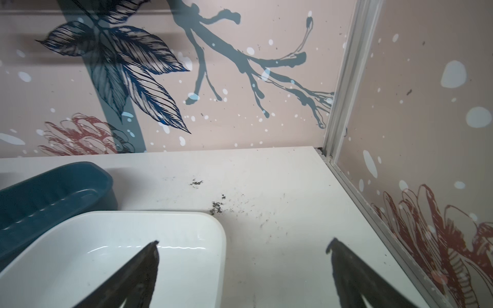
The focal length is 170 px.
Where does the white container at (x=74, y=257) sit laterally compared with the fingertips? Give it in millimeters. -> 249 millimeters left
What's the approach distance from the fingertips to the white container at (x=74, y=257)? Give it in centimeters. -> approximately 10.1 centimeters
